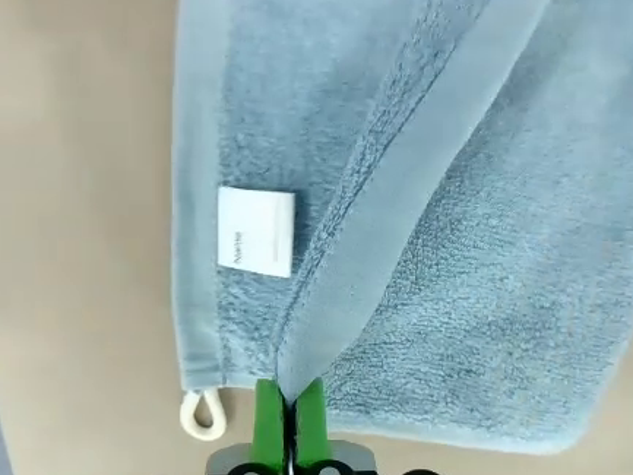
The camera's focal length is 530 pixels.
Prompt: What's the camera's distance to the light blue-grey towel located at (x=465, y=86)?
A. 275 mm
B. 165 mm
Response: B

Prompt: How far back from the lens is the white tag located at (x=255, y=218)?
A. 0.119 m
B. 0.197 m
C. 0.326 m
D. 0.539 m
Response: B

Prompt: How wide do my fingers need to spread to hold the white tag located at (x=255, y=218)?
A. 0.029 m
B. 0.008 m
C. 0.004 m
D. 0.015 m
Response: A

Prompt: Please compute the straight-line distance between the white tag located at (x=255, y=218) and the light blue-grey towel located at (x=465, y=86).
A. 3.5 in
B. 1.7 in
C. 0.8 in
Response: A

